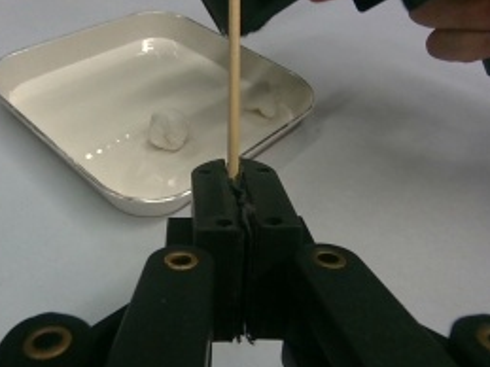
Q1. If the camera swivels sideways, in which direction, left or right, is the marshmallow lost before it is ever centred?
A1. Right.

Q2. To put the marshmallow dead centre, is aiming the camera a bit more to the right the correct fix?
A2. No.

